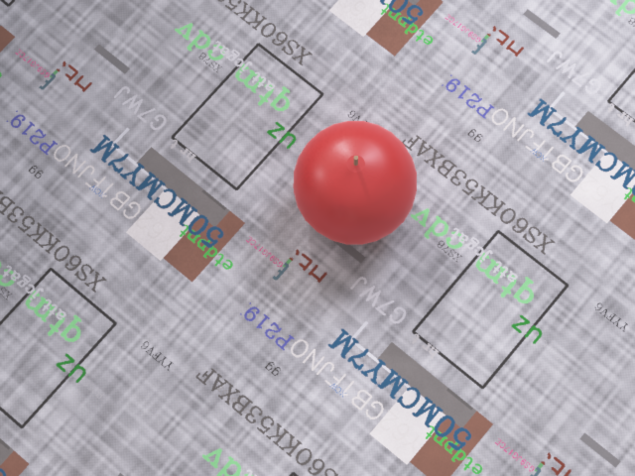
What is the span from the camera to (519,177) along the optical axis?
0.973m

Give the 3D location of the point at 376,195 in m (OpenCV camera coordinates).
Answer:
(0.033, -0.024, 0.905)

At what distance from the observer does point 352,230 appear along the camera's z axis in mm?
915

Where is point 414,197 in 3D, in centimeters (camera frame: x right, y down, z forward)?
(5.6, -2.3, 93.0)

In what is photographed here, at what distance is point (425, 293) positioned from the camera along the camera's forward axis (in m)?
0.952

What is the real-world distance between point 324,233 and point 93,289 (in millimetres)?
143

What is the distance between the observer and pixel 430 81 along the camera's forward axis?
0.991m

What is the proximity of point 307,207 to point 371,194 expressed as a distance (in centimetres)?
4.0

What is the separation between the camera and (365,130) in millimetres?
918

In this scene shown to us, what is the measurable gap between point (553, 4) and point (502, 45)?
4.2cm

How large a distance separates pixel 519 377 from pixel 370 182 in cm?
14.6

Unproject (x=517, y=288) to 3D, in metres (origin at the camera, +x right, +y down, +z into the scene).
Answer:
(0.118, 0.030, 0.953)

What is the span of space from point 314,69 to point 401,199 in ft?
0.408

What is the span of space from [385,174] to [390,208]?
20 mm

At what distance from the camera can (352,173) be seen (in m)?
0.904

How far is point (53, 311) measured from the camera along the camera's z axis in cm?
95.1

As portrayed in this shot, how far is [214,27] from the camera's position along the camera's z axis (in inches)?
39.50

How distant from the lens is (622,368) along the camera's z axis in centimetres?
93.8
